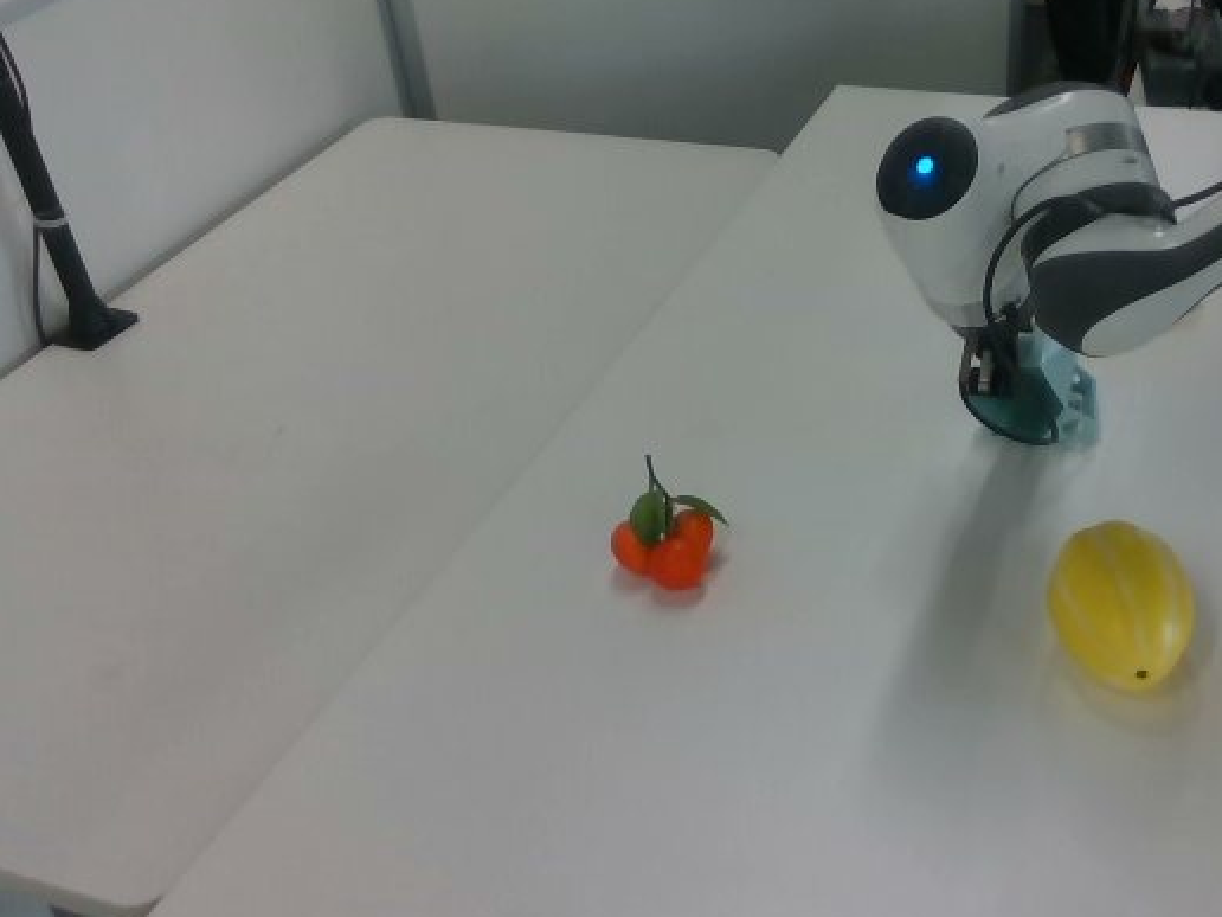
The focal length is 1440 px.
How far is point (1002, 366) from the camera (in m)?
1.187
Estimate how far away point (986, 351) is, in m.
1.131
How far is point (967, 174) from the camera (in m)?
0.897
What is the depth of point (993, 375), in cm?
114.3
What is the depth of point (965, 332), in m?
1.099
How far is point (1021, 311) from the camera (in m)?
1.082
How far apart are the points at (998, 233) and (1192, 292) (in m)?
0.132
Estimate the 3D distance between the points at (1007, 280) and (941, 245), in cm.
10.1
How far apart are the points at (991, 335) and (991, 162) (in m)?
0.213
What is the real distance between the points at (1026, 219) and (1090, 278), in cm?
7.0
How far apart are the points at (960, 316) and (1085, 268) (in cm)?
16.1
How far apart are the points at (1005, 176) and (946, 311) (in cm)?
14.8
